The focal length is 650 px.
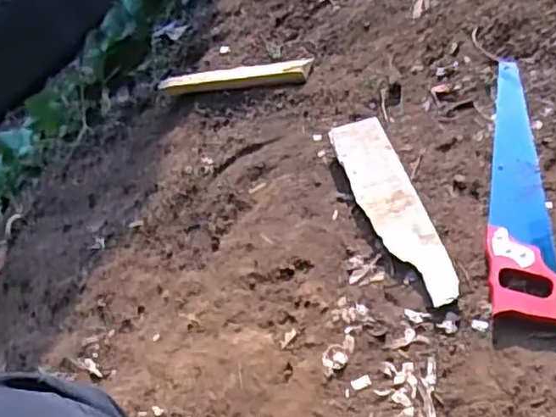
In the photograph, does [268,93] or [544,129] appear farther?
[268,93]

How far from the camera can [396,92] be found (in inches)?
44.02

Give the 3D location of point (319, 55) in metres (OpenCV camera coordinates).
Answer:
(0.080, -0.298, 1.263)

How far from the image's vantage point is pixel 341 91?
1.162 meters

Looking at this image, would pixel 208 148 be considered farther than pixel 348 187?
Yes

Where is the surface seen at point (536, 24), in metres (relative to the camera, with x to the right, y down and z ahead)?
(0.456, -0.325, 1.122)

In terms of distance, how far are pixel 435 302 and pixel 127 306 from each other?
49.5 centimetres

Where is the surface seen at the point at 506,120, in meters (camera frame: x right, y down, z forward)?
(0.361, -0.139, 1.011)

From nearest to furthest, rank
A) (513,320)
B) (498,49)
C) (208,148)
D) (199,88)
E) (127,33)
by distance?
1. (513,320)
2. (498,49)
3. (208,148)
4. (199,88)
5. (127,33)

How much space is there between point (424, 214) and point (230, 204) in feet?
1.113

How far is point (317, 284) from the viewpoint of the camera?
0.930 meters

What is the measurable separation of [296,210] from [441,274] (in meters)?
0.258

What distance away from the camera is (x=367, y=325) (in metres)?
0.870

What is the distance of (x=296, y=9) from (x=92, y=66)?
1.647 m

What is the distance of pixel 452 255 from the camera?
0.889 m

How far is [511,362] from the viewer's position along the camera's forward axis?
796 millimetres

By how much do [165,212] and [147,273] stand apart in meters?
0.120

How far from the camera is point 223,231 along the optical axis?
42.18 inches

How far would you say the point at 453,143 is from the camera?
101.3 centimetres

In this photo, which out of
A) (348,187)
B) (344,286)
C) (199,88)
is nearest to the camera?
(344,286)

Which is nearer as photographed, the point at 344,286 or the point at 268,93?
the point at 344,286

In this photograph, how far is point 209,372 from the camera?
2.937ft

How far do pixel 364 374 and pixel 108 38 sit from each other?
2.281 m
